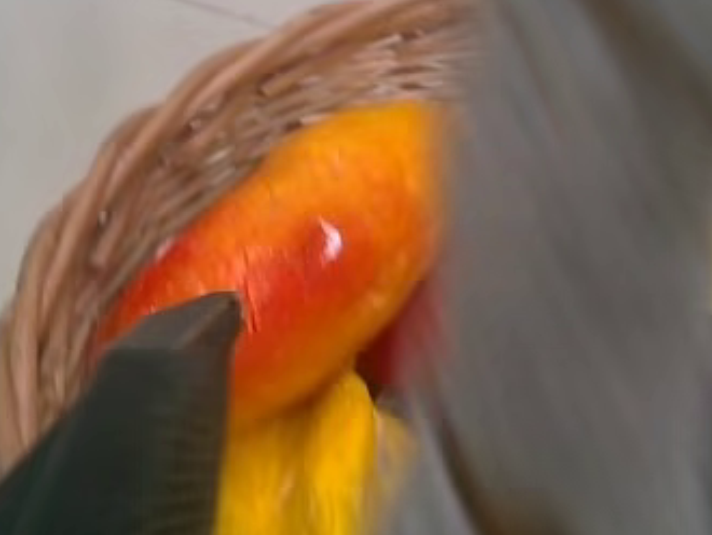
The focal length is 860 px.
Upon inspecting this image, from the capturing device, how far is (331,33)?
214mm

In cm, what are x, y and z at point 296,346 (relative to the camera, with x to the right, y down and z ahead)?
(-1.1, 1.5, 16.4)

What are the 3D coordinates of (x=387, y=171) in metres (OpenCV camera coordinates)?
(0.007, -0.020, 0.180)

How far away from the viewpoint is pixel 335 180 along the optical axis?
0.177 meters

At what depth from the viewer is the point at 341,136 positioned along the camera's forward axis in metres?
0.184

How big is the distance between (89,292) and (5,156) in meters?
0.169

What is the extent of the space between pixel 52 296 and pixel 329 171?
6.1cm

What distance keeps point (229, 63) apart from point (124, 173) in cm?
3.8

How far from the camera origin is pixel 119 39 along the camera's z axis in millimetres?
365

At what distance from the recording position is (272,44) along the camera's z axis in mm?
207

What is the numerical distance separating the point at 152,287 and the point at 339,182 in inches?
1.73

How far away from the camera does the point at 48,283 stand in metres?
0.170

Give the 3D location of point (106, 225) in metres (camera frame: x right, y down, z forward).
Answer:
(-0.053, -0.009, 0.182)

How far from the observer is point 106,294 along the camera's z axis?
0.584ft

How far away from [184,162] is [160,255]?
0.106ft

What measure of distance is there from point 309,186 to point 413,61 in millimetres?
67

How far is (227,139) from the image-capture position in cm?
20.1

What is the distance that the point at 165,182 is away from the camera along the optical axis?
19.2 cm
